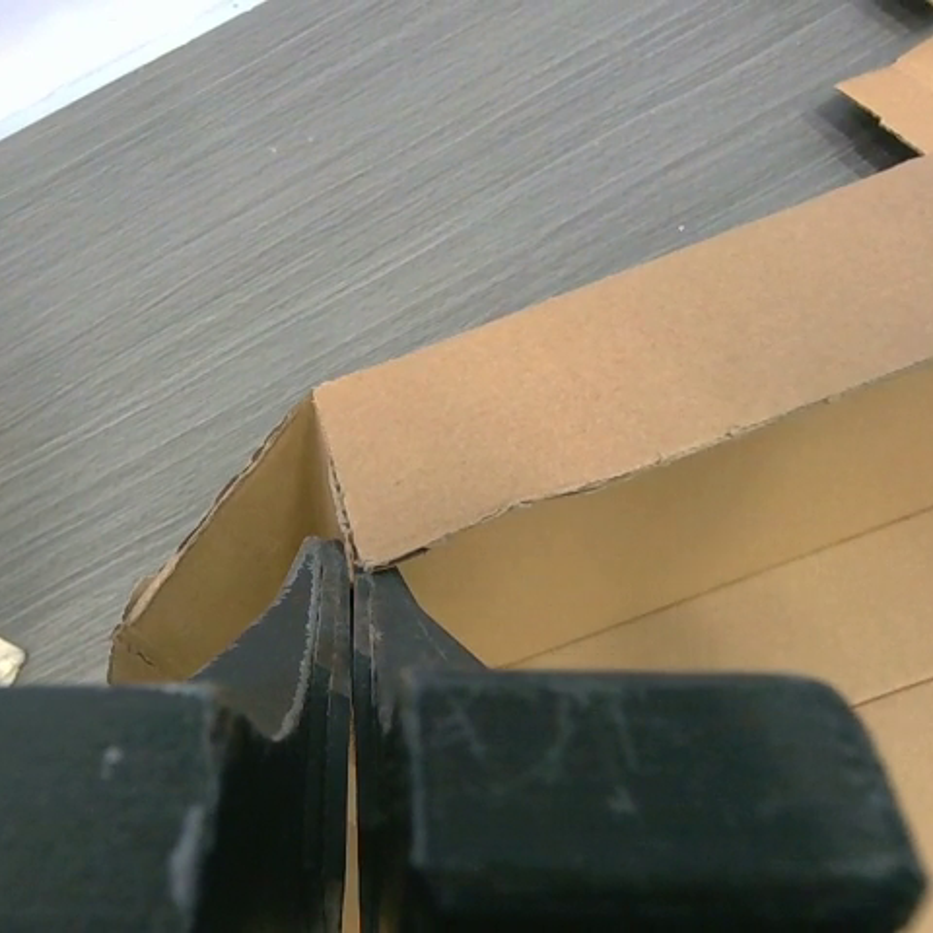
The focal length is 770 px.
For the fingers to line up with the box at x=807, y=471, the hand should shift 15.2 cm right.
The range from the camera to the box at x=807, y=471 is 25.5 cm.
